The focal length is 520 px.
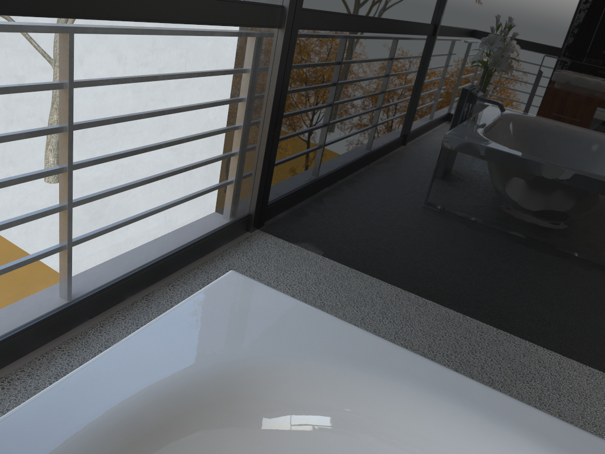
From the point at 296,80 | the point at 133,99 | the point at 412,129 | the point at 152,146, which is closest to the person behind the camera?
the point at 412,129

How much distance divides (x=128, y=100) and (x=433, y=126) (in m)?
1.92

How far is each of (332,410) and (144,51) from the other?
2753 mm

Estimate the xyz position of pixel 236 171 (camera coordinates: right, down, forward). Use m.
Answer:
(-0.74, -0.56, 5.88)

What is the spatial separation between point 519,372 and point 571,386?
196mm

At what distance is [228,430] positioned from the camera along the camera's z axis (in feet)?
3.14

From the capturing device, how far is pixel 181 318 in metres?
1.10

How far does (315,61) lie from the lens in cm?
230

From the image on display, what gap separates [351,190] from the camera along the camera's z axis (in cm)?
240

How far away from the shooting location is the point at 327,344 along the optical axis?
3.65ft

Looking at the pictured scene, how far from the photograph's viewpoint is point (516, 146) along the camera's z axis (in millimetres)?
2026

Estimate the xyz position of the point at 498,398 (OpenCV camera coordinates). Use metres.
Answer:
(0.40, 0.36, 1.06)

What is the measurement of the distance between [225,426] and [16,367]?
0.94 meters

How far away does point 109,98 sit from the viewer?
3060mm

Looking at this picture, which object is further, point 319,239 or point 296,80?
point 319,239

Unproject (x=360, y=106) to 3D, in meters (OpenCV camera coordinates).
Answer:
(0.25, -0.50, 2.27)

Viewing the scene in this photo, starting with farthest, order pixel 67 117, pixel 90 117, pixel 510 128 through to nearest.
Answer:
pixel 67 117
pixel 90 117
pixel 510 128

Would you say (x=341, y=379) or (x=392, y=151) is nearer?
(x=341, y=379)

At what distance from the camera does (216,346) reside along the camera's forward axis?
1039mm

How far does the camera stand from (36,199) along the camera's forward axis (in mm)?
2786

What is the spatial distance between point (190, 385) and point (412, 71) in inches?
63.9

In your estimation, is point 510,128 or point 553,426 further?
point 510,128

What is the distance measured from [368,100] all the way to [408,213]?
52 cm
